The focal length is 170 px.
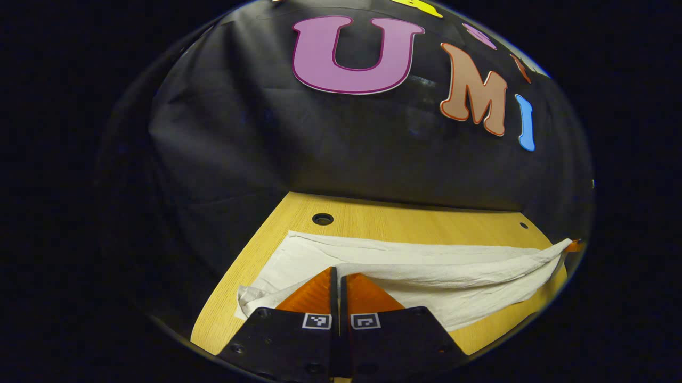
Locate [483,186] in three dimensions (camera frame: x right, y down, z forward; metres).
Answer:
(0.495, -0.029, 0.440)

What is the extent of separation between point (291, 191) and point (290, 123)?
0.238 meters

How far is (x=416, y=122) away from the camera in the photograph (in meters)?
0.365

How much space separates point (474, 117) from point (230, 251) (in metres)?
0.928

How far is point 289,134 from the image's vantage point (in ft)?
1.329

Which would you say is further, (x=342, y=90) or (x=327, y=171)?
(x=327, y=171)

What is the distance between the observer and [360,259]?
28.3 centimetres

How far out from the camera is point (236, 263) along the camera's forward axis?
9.40 inches

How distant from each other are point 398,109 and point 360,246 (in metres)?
0.368

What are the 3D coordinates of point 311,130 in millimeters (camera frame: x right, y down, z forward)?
(-75, -184, 397)

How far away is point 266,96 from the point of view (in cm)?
33.9

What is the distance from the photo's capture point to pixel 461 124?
1.144 feet

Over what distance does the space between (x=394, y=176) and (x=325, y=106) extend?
0.278 metres

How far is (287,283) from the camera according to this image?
0.218 m

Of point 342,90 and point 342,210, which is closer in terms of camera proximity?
point 342,90

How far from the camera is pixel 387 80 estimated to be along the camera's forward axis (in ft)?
1.006

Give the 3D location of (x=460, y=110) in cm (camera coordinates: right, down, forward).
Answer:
(32.6, -25.9, 32.6)

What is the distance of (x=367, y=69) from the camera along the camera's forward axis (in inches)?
11.59

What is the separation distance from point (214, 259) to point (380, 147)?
0.698 meters

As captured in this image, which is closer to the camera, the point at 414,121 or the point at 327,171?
the point at 414,121

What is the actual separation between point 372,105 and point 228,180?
45.2 centimetres
